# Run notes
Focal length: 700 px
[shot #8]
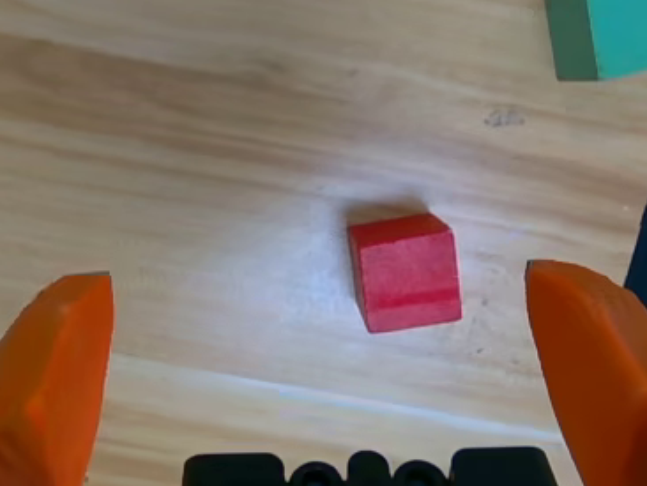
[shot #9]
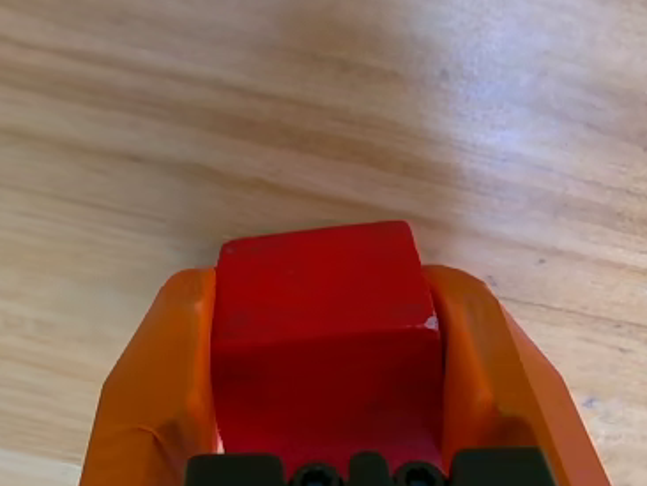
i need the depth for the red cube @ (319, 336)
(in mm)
116 millimetres
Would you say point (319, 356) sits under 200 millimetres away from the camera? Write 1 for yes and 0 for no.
1
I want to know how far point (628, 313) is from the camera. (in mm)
163 millimetres
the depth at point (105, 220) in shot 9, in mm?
152 millimetres
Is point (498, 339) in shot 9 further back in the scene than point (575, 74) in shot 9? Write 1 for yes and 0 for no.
0
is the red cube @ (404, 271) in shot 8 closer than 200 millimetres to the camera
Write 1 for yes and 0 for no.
0
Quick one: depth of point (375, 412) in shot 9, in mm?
122 millimetres
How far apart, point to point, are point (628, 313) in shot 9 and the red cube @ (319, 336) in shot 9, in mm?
85 millimetres
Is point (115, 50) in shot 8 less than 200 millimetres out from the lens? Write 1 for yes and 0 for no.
0
